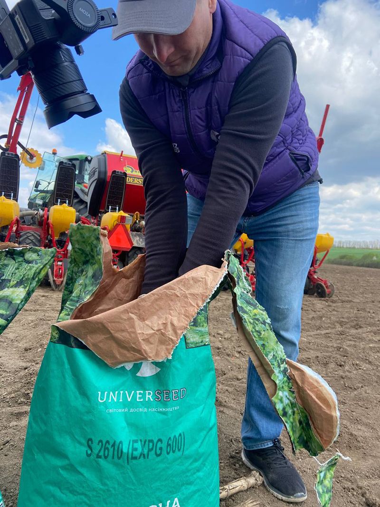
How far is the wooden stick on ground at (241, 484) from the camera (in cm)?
133.4
